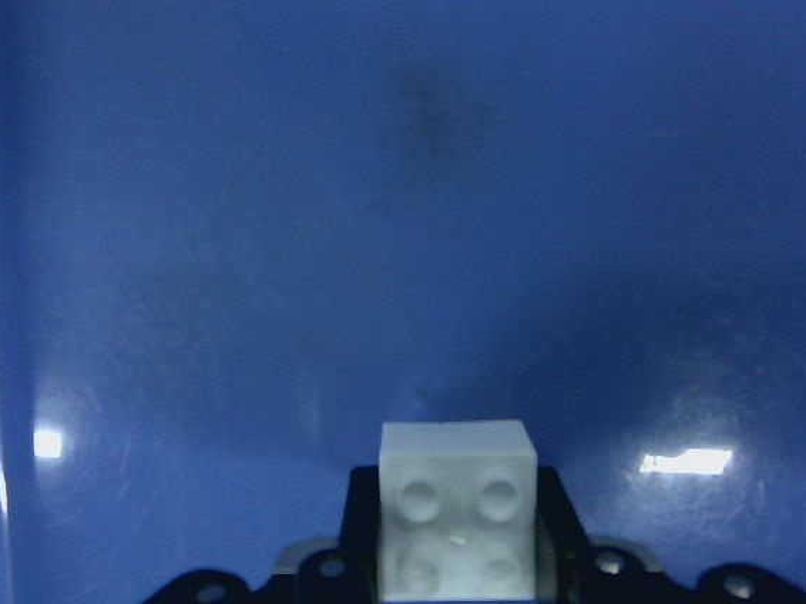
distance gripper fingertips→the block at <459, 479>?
2.2 cm
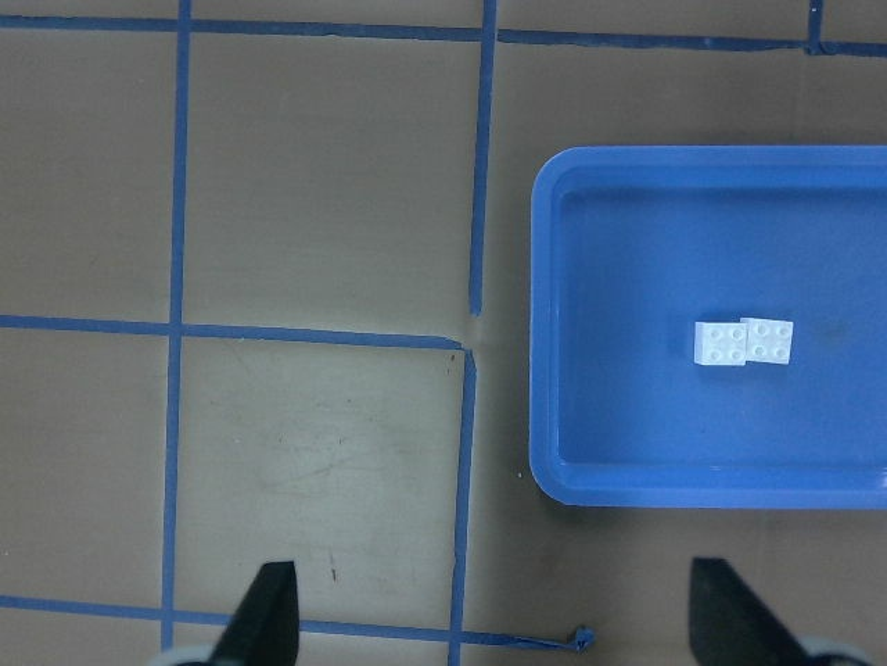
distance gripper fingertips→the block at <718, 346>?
37.7 cm
